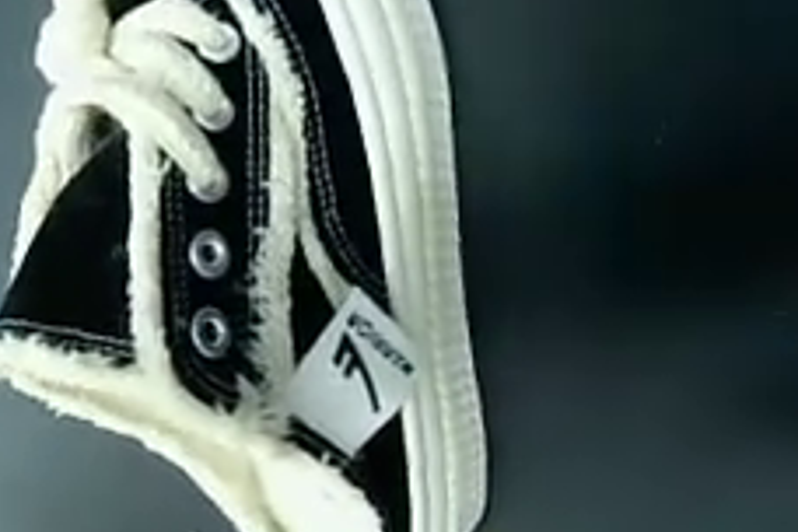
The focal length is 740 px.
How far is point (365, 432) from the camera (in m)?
0.202
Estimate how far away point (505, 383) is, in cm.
22.3
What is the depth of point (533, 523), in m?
0.234
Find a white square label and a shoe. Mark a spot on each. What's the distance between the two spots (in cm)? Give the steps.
White square label: pixel (362, 365), depth ~ 19.5 cm
Shoe: pixel (232, 295), depth ~ 17.2 cm
Difference across the image ~ 3.5 cm
Depth difference = 19.5 - 17.2 = 2.3 cm
Total distance = sqrt(difference across the image**2 + depth difference**2) = sqrt(3.5**2 + 2.3**2) = 4.2 cm
